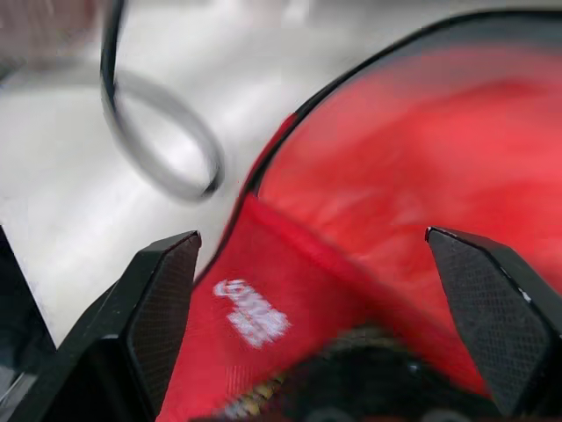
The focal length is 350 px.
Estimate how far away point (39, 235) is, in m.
0.275
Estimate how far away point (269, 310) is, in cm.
14.5
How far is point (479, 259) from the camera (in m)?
0.079
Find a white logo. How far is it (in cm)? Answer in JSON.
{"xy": [250, 312], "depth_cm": 14.6}
